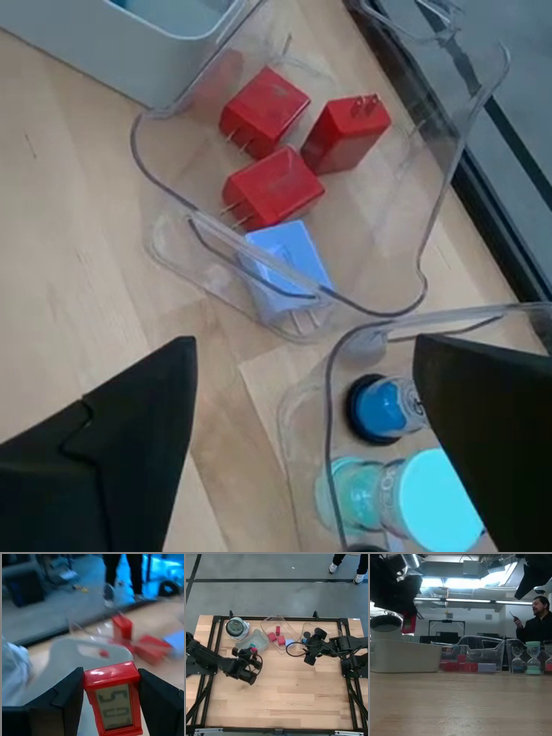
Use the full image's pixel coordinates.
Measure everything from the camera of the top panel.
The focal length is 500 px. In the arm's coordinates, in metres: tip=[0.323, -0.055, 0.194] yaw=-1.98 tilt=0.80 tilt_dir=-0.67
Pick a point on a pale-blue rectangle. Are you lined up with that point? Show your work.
Pale-blue rectangle: at (279, 264)
Going straight down, the gripper lands at: (190, 443)
Gap right in the picture ≈ 0.026 m
Gap up in the picture ≈ 0.076 m
Picture right, in the arm's axes = (cos(yaw), sin(yaw)) = (cos(-1.98), sin(-1.98)) = (-0.398, -0.917)
Picture up, in the arm's axes = (-sin(yaw), cos(yaw)) = (0.917, -0.398)
Move = gap right · picture right + gap up · picture up = 0.026 · (-0.398, -0.917) + 0.076 · (0.917, -0.398) = (0.059, -0.054) m
New position = tip + move = (0.323, -0.055) + (0.059, -0.054) = (0.382, -0.109) m
Distance to move = √(0.059² + (-0.054)²) = 0.080 m
Lined up (within 0.02 m)? 0.080 ≥ 0.02, so no
